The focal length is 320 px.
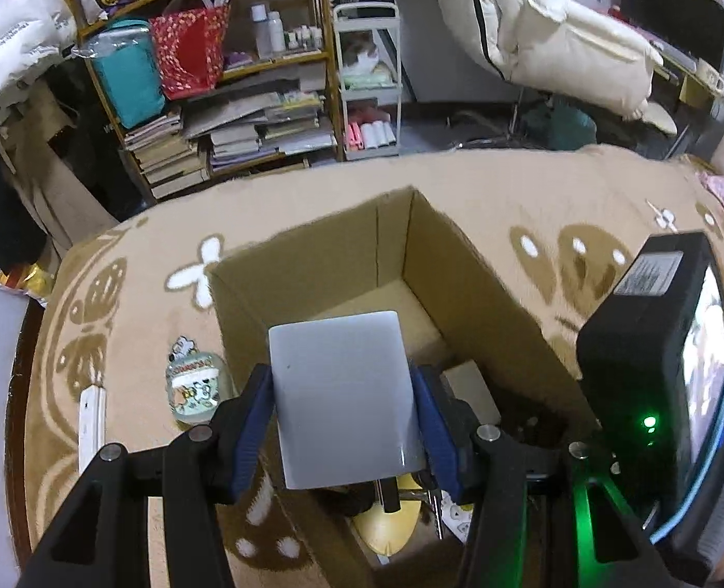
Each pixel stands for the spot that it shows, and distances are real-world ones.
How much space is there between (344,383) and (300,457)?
31 millimetres

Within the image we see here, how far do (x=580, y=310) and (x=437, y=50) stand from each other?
1.26 meters

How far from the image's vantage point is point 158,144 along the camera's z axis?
2.461 feet

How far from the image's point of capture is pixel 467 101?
4.117 ft

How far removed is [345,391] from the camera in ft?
0.35

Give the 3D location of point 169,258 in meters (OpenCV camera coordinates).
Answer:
(-0.227, -0.041, 0.328)

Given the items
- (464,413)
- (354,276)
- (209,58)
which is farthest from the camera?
(209,58)

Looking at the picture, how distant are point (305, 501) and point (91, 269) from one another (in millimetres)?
442

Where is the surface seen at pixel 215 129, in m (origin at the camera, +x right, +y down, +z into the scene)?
(-0.452, -0.516, 0.831)

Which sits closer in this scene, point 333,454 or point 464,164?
point 333,454

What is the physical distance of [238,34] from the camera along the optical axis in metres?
0.69

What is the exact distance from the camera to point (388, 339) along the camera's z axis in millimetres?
116

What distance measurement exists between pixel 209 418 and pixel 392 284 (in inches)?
7.81

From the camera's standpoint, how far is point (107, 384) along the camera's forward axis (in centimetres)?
24.3

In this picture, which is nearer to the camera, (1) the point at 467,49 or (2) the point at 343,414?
(2) the point at 343,414

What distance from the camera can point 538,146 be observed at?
1090 millimetres

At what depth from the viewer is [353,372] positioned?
11.1cm

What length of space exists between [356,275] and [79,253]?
1.549 feet

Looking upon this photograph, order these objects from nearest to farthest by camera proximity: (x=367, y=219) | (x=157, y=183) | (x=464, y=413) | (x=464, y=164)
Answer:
(x=464, y=413), (x=367, y=219), (x=464, y=164), (x=157, y=183)

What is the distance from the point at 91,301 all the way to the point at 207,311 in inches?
8.10

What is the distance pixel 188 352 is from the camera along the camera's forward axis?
26.0 cm

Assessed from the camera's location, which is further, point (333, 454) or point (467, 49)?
point (467, 49)

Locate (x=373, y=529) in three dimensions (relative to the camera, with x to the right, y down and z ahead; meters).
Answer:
(0.009, 0.147, 0.160)
